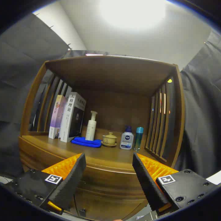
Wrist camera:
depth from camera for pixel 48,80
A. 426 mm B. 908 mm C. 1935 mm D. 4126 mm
B
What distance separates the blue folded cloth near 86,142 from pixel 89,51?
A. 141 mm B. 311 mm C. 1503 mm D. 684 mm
C
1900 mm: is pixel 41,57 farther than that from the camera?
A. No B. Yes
A
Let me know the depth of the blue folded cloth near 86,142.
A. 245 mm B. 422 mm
B
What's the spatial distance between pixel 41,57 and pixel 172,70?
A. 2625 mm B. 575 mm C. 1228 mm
C
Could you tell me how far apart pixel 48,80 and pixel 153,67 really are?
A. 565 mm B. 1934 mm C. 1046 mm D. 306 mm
C
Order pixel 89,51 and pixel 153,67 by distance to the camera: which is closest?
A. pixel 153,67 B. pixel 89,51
A
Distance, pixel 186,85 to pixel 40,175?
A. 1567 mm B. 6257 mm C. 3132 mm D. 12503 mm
A
